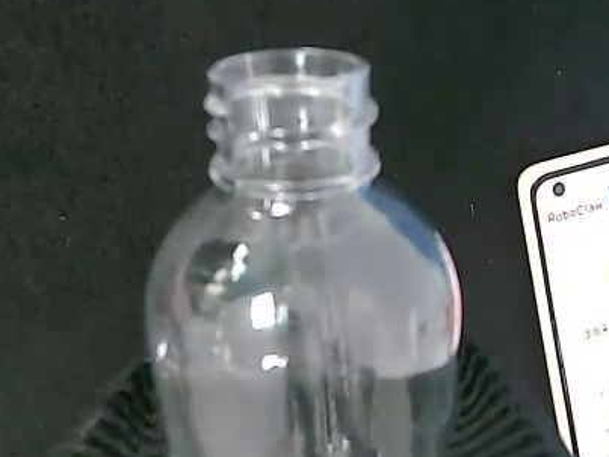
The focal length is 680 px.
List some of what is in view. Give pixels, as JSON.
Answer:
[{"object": "clear bottle", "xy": [293, 289]}]

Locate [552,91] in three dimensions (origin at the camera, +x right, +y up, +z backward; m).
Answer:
(0.088, 0.049, -0.241)

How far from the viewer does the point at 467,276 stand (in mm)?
239

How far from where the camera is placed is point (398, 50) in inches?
8.99

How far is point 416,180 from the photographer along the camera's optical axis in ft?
0.764

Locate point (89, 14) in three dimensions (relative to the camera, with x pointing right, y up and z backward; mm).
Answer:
(-62, 62, -209)

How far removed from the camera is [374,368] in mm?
97

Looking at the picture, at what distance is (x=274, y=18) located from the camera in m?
0.219

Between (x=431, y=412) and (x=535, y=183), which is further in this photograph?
(x=535, y=183)

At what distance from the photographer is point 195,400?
98 mm

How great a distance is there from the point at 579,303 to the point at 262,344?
0.187 metres

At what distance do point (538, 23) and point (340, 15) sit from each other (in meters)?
0.072

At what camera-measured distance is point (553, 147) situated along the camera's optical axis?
24.2 cm

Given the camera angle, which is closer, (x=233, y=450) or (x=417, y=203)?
(x=233, y=450)

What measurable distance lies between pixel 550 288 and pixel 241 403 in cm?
17.9

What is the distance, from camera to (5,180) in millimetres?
207

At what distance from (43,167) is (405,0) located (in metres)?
0.125

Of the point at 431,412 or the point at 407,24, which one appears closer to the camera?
the point at 431,412
